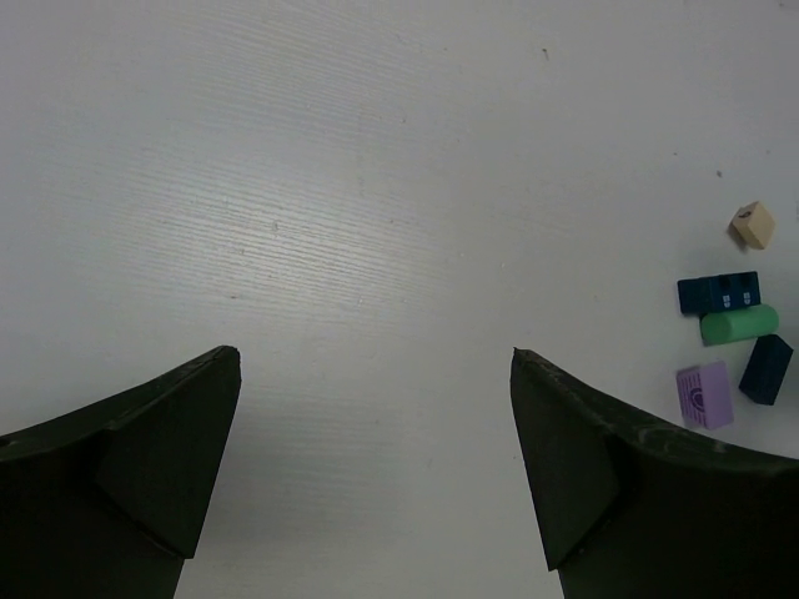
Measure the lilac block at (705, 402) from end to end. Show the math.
Real span ≈ 5.1 cm
Endpoints: (700, 367), (710, 429)
Span in the image = √((710 - 700)² + (429 - 367)²) = 63 px
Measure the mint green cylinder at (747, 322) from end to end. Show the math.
Real span ≈ 6.7 cm
Endpoints: (701, 331), (778, 317)
Span in the image = √((778 - 701)² + (331 - 317)²) = 78 px
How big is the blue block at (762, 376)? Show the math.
Real span ≈ 6.4 cm
Endpoints: (754, 401), (778, 336)
Span in the image = √((778 - 754)² + (401 - 336)²) = 69 px
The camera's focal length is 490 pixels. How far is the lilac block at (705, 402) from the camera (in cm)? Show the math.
Depth = focal length × real span / span in the image = 490 × 5.1 / 63 = 39.7 cm
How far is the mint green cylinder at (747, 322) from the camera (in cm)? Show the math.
Depth = focal length × real span / span in the image = 490 × 6.7 / 78 = 42.1 cm
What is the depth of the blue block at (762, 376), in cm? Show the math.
Depth = focal length × real span / span in the image = 490 × 6.4 / 69 = 45.4 cm
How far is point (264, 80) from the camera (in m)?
0.31
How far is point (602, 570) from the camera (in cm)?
8.4
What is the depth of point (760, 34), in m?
0.47
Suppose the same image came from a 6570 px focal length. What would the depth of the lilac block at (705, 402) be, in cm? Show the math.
Depth = focal length × real span / span in the image = 6570 × 5.1 / 63 = 531.9 cm
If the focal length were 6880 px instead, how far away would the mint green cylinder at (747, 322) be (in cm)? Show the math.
Depth = focal length × real span / span in the image = 6880 × 6.7 / 78 = 591.0 cm
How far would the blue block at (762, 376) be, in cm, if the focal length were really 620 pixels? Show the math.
Depth = focal length × real span / span in the image = 620 × 6.4 / 69 = 57.5 cm
